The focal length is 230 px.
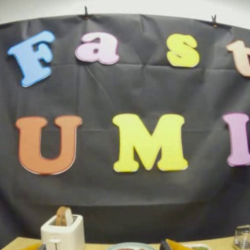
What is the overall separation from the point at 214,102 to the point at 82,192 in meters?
0.825

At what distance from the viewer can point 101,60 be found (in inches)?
44.84

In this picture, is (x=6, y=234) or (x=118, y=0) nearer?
(x=6, y=234)

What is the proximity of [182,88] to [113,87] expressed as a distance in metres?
0.346

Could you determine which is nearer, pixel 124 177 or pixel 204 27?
pixel 124 177

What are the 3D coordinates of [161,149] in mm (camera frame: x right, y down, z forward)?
(171, 128, 1041)

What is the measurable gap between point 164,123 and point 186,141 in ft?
0.473

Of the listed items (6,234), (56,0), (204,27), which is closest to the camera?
(6,234)

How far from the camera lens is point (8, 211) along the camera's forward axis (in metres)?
0.927

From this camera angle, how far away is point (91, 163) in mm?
1004

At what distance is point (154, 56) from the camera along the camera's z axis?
1.160 m

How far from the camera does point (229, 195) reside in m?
0.988

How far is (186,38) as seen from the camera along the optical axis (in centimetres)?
120.2

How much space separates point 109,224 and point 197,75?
963 millimetres

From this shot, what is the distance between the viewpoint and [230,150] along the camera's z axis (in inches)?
40.71

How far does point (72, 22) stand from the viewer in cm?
119.6

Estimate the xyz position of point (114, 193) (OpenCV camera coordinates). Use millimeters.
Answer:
(-44, 351, 969)

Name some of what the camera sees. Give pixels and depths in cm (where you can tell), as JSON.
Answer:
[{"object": "white toaster", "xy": [63, 238], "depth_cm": 63.9}, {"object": "small clear glass cup", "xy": [244, 239]}]
